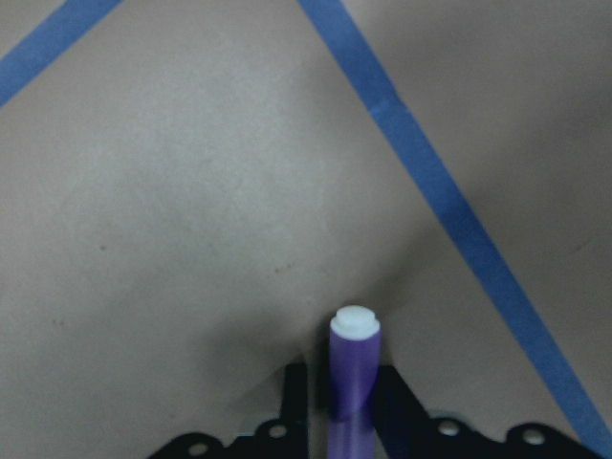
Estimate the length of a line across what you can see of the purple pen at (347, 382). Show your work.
True size ~ 1.4 cm
Endpoints: (330, 382), (374, 383)
Size in the image = sqrt((374 - 330)**2 + (383 - 382)**2) = 44 px
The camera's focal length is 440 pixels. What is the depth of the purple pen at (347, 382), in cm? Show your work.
Distance = focal length * true size / size in the image = 440 * 1.4 / 44 = 14.0 cm
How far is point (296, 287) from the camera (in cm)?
14.7
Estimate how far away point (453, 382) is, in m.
0.15
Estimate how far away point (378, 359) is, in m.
0.14
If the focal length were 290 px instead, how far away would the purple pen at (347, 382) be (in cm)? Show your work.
Distance = focal length * true size / size in the image = 290 * 1.4 / 44 = 9.2 cm
